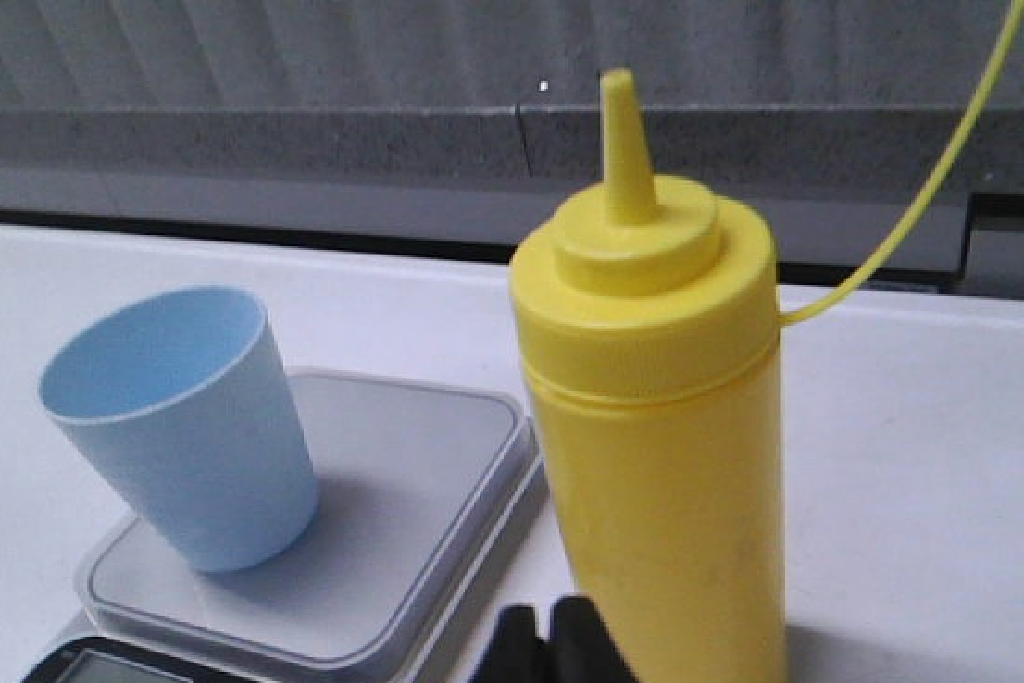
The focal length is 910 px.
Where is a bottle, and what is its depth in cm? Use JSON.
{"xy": [647, 310], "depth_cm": 19.0}
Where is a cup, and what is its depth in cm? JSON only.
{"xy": [189, 415], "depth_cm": 27.8}
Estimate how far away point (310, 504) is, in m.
0.34
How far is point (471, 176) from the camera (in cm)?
51.8
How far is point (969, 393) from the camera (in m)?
0.40
